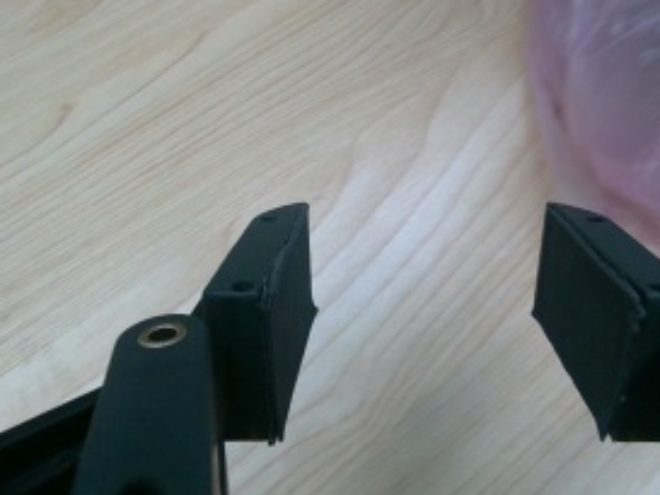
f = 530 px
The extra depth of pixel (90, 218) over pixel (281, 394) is 102 mm.
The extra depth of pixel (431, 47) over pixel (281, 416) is 129 mm.
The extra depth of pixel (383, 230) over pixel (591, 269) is 86 mm.
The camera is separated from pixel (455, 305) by 154 mm.
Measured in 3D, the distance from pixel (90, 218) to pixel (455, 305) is 127 mm.
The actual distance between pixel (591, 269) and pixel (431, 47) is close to 158 mm.
